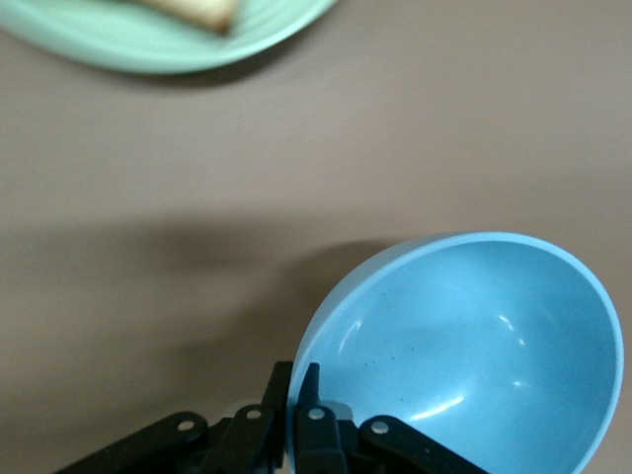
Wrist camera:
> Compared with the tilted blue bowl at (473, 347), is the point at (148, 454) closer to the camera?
Yes
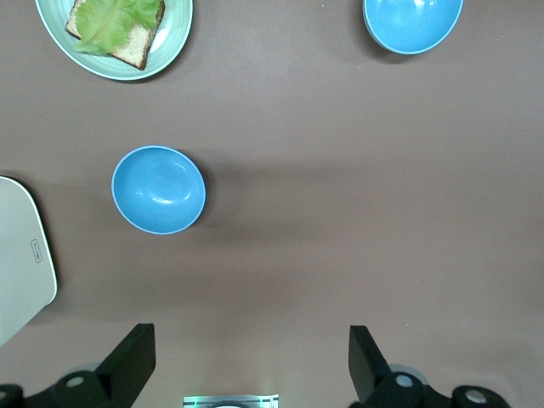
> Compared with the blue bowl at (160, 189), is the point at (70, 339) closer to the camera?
No
